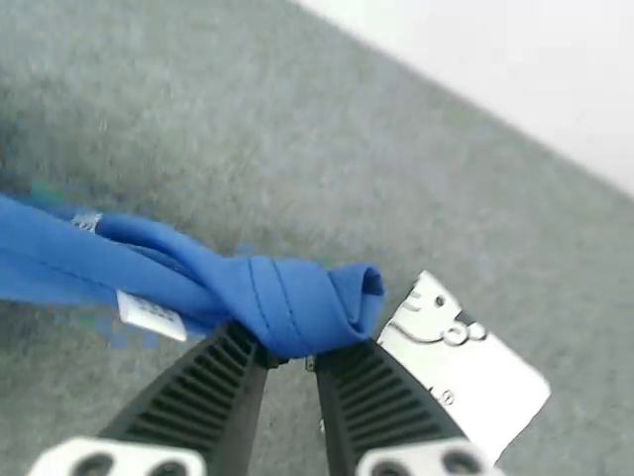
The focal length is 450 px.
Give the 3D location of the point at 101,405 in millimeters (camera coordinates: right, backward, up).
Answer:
(-151, -301, -112)

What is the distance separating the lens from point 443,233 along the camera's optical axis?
17.81 inches

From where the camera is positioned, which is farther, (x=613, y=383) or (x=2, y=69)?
(x=613, y=383)

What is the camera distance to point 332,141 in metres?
0.438

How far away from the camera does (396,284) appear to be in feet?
1.355

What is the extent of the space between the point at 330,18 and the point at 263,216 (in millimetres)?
253

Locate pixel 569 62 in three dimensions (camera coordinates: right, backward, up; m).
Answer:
(0.272, -0.502, 0.197)

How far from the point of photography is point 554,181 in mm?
540

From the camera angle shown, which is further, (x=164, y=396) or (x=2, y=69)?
(x=2, y=69)

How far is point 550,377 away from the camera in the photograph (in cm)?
44.4

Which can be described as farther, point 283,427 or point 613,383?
point 613,383

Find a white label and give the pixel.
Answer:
(150,311)

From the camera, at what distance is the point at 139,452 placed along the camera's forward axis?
0.072 metres

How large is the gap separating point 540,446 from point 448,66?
415mm

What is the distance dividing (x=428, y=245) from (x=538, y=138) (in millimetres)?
240

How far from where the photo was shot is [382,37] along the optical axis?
20.14 inches

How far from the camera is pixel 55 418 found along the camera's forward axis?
11.39 inches

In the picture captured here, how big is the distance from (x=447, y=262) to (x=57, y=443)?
34.9 centimetres
